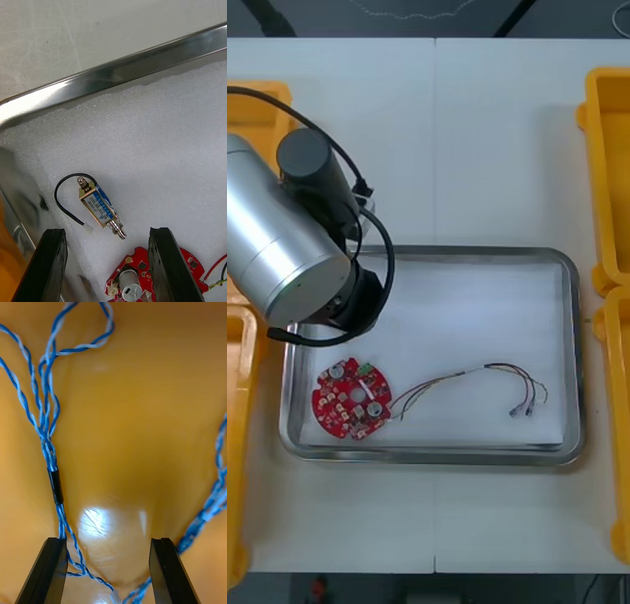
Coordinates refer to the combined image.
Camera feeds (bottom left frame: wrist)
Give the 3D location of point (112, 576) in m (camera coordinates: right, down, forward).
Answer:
(0.002, 0.080, 0.120)

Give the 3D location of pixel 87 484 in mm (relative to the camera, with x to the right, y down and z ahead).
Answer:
(-11, 17, 97)

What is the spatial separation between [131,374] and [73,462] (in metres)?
0.05

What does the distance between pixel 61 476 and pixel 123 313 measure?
77 mm

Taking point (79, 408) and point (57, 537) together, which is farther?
point (57, 537)

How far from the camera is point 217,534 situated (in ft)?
0.34

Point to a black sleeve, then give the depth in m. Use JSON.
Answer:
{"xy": [55, 486], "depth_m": 0.094}

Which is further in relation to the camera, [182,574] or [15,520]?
[15,520]

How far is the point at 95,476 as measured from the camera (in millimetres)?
96

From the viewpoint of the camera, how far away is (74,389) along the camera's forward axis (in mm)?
82

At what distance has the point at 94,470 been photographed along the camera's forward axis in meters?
0.10

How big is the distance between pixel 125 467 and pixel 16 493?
6.1 cm

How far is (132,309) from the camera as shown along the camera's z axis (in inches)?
2.78

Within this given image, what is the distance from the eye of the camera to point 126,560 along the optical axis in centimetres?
11.4

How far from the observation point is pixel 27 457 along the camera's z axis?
94mm

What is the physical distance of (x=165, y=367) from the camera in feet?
0.25

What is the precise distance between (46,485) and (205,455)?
0.08 m
